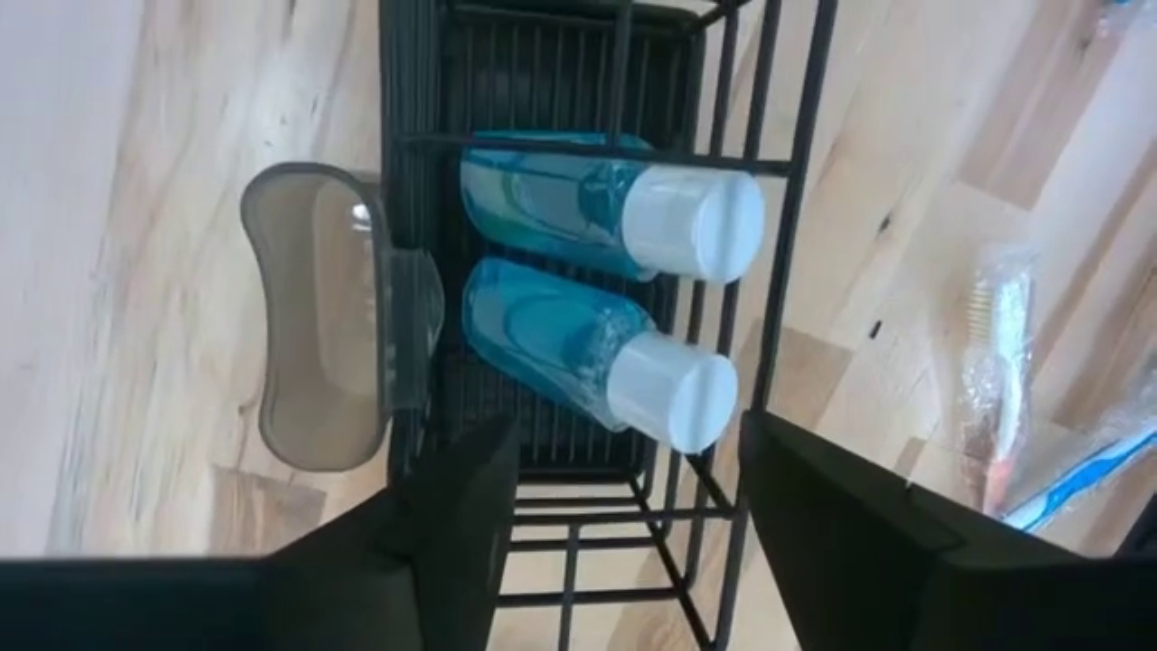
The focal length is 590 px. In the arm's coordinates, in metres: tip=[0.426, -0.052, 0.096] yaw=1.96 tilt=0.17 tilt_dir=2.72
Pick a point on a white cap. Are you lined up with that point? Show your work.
White cap: pixel (673, 382)
Going straight down, the gripper lands at: (616, 395)
Offset right in the picture ≈ 0.011 m
Offset up in the picture ≈ 0.005 m
Picture right, in the arm's axes = (cos(yaw), sin(yaw)) = (cos(1.96), sin(1.96)) = (-0.379, 0.925)
Picture up, in the arm's axes = (-sin(yaw), cos(yaw)) = (-0.925, -0.379)
Move = offset right * picture right + offset up * picture up = 0.011 * (-0.379, 0.925) + 0.005 * (-0.925, -0.379) = (-0.009, 0.008) m
Goal = tip + move = (0.426, -0.052) + (-0.009, 0.008) = (0.417, -0.044) m
Length of the move = sqrt((-0.009)^2 + 0.008^2) = 0.012 m
Lined up (within 0.02 m)? 0.012 < 0.02, so yes
